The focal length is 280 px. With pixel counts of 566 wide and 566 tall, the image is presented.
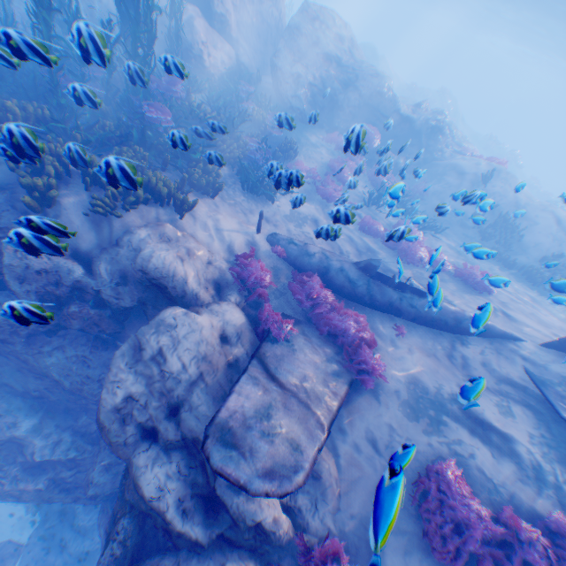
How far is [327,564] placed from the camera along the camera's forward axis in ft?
15.3

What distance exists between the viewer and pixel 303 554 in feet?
16.1

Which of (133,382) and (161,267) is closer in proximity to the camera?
(133,382)

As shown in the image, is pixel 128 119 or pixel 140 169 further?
pixel 128 119

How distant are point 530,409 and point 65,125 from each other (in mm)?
14157

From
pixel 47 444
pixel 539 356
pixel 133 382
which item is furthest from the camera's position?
pixel 47 444

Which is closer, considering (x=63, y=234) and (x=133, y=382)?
(x=63, y=234)

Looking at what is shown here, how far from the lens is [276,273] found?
8.61m

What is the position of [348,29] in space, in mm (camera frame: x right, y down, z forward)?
(4500, -17305, 19328)

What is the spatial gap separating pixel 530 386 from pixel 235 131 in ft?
43.0

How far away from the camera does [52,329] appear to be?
23.6ft

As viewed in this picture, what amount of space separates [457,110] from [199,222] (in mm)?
40292

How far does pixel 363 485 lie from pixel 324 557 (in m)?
1.42

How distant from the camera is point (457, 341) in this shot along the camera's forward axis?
27.3 ft

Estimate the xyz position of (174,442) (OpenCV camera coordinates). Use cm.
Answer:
(-210, 309, 548)

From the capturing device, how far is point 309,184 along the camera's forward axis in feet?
43.4

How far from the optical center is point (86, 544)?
38.9ft

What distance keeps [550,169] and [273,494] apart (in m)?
99.8

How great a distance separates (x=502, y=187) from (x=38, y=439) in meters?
23.8

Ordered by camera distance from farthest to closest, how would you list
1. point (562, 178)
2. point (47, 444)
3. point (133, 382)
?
point (562, 178) > point (47, 444) > point (133, 382)

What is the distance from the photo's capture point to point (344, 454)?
6.08 m

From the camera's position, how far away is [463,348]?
812 centimetres

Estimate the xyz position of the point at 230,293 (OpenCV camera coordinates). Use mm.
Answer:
(-1380, 267, 7422)
